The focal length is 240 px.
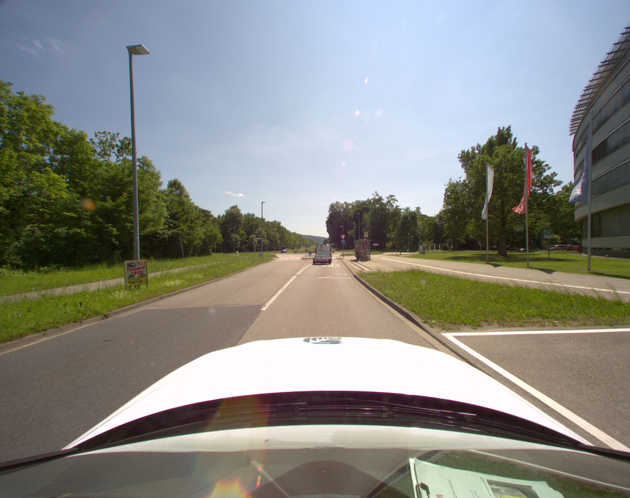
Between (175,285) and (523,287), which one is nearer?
(523,287)

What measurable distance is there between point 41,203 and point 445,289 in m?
24.7

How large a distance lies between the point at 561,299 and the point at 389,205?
252 feet

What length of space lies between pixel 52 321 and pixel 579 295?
466 inches

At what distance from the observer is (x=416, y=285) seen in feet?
26.2

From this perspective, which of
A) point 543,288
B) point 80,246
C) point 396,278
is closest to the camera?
point 543,288

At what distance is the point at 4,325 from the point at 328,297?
6.79 m

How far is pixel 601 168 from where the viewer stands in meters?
23.4

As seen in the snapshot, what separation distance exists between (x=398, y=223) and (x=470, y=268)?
6870cm

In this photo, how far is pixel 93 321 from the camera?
5.44 metres

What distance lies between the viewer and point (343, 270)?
17.8m

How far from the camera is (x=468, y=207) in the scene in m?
25.0

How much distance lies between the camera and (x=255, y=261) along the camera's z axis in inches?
1090

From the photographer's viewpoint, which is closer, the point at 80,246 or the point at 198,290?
the point at 198,290

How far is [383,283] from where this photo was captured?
27.0ft

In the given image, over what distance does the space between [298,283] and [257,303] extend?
4.17 metres

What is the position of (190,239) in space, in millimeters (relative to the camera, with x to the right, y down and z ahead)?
(-16103, -1037, 29537)

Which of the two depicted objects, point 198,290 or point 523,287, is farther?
point 198,290

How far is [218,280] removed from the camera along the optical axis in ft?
41.2

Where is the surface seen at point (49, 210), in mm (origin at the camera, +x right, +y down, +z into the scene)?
(-19478, -2659, 16988)

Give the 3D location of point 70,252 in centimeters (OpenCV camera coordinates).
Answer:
(-1774, 31, 1680)

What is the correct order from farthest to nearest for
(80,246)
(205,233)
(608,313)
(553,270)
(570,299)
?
(205,233) → (80,246) → (553,270) → (570,299) → (608,313)

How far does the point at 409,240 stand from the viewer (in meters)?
71.4
